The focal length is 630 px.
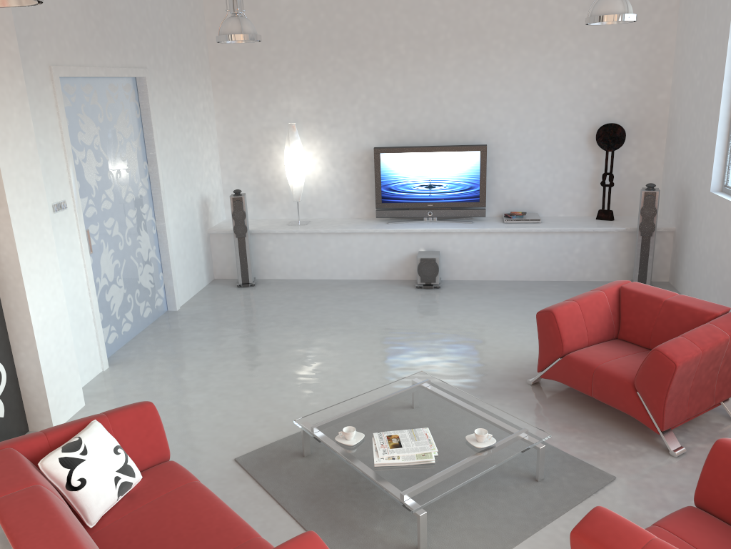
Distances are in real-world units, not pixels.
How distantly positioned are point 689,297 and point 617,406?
1059 mm

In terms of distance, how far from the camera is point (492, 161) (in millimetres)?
7787

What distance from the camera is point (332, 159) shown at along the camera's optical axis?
26.4 ft

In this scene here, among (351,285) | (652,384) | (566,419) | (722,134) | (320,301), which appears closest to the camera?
(652,384)

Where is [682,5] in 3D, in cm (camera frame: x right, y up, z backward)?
(346, 294, -692)

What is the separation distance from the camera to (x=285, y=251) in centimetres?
788

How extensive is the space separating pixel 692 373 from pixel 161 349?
4.45 meters

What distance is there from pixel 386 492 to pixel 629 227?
16.7 ft

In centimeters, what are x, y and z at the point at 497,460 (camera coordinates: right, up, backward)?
(74, -104, -354)

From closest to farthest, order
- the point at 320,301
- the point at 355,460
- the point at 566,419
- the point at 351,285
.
the point at 355,460 < the point at 566,419 < the point at 320,301 < the point at 351,285

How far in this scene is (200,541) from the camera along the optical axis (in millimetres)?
2855

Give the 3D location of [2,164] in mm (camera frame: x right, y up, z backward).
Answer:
(-2328, 707, -4061)

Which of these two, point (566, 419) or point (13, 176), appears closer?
point (13, 176)

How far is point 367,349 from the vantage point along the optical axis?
19.0 feet

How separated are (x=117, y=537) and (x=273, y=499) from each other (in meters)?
1.03

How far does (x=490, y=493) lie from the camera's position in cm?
371

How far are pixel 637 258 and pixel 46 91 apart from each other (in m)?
5.97

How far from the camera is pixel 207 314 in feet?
22.4

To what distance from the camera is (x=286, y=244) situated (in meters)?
7.85

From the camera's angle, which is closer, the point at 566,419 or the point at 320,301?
the point at 566,419

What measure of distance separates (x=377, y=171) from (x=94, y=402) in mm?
4250

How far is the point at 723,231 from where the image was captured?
19.1ft

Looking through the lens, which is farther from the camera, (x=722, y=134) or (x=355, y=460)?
(x=722, y=134)
